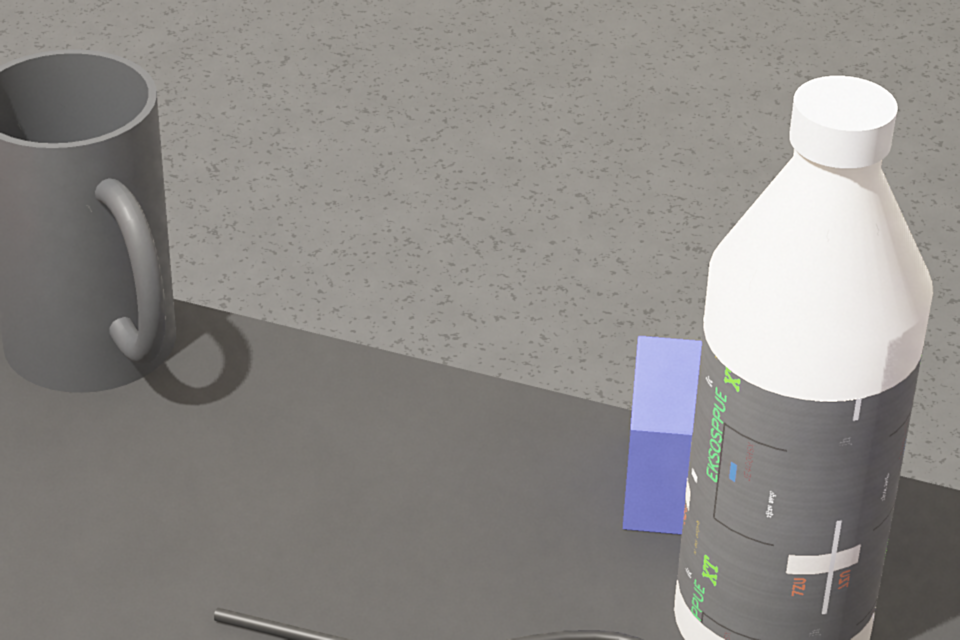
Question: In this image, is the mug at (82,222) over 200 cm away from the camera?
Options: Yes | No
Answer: No

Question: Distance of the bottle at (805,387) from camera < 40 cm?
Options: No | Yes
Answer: No

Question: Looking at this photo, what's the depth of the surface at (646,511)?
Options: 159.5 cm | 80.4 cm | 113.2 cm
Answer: 80.4 cm

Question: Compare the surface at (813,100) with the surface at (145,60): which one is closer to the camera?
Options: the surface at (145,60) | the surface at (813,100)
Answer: the surface at (813,100)

